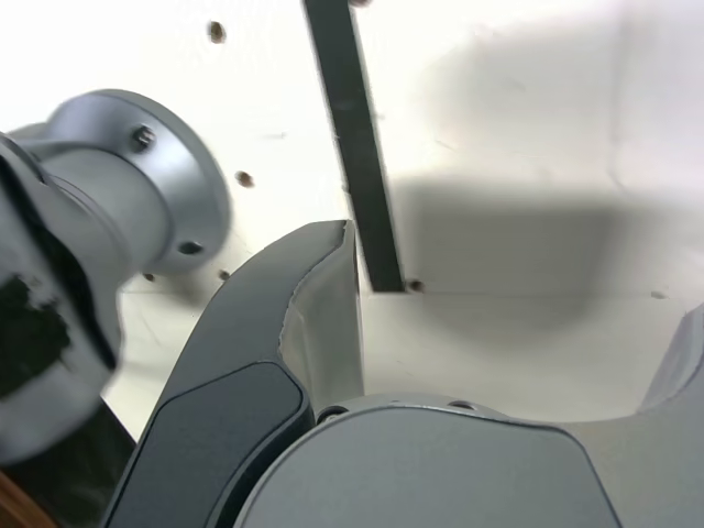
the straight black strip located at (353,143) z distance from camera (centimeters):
19.3
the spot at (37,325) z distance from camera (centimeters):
16.2
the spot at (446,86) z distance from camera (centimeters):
16.9
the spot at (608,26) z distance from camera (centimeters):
14.5
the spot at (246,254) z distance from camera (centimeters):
24.7
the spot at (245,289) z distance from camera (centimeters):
9.3
